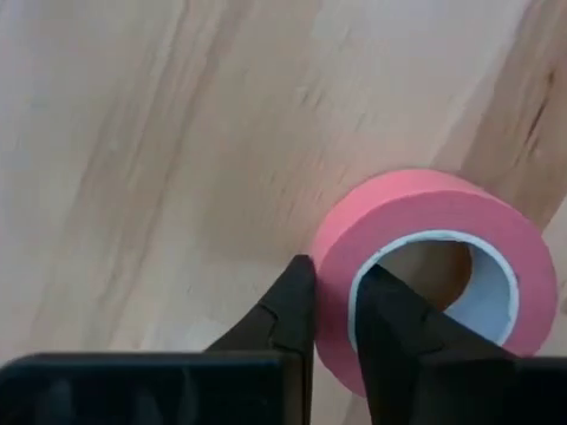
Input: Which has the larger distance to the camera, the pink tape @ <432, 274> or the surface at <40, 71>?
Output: Looking at the pink tape @ <432, 274> and the surface at <40, 71>, the one further back is the pink tape @ <432, 274>.
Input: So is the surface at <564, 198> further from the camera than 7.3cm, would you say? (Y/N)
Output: Y.
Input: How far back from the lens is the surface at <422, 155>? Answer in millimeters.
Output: Along the camera's viewing axis, the surface at <422, 155> is 109mm out.
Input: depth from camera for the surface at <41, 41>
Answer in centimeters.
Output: The distance between the lens and the surface at <41, 41> is 9.6cm.
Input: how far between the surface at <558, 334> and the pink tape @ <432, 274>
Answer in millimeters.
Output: The direct distance between the surface at <558, 334> and the pink tape @ <432, 274> works out to 56mm.
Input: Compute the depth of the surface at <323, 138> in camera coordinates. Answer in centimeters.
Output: The depth of the surface at <323, 138> is 10.6cm.
